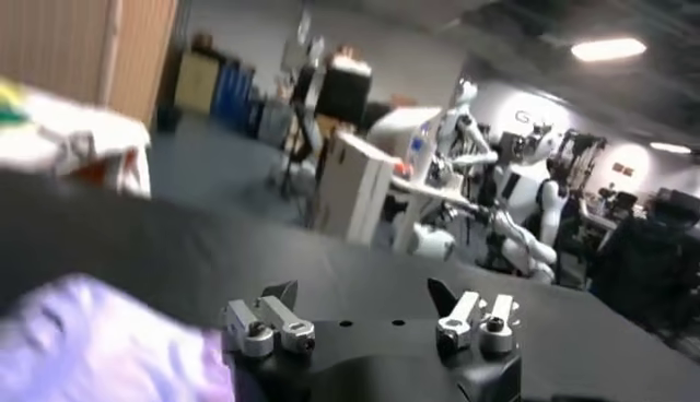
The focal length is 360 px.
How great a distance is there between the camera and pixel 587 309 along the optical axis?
0.711 meters

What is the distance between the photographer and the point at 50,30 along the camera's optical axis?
1.778 meters

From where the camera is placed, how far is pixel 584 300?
0.758 meters

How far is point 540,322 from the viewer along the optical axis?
1.999 ft

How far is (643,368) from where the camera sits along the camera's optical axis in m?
0.523

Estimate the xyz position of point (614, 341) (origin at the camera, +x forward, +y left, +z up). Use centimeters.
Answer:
(59.4, -44.0, -23.1)

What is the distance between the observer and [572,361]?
0.503 meters

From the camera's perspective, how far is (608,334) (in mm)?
614

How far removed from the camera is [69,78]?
1.840 m

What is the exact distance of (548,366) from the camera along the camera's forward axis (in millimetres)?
478
